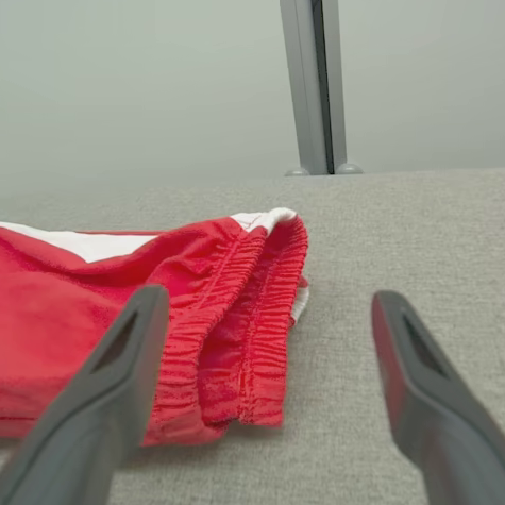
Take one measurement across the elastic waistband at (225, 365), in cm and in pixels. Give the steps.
Physical size ≈ 8.8 cm
Edges: (211, 440), (253, 230)
Size in the image = √((253 − 211)² + (440 − 230)²) = 214 px
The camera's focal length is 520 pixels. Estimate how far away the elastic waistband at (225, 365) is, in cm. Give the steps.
Depth = focal length × physical size ÷ size in the image = 520 × 8.8 ÷ 214 = 21.4 cm
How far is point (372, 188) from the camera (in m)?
0.381
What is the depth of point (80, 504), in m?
0.066
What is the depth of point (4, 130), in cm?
76.7
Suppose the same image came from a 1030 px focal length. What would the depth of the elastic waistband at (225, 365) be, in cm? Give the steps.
Depth = focal length × physical size ÷ size in the image = 1030 × 8.8 ÷ 214 = 42.4 cm
